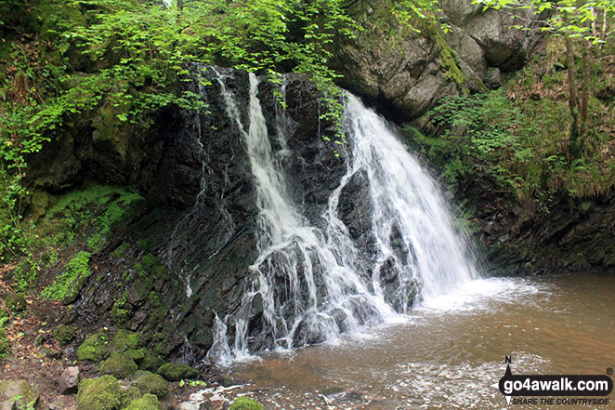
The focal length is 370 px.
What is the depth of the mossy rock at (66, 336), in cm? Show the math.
Edges: (53, 334), (76, 334)
True span ≈ 30.3 cm
Apparent span = 76 − 53 = 23 px
Distance = focal length × true span / apparent span = 370 × 30.3 / 23 = 487.4 cm
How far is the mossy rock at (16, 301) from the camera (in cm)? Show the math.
Edges: (4, 302), (26, 302)
True span ≈ 28.8 cm
Apparent span = 26 − 4 = 22 px
Distance = focal length × true span / apparent span = 370 × 28.8 / 22 = 484.4 cm
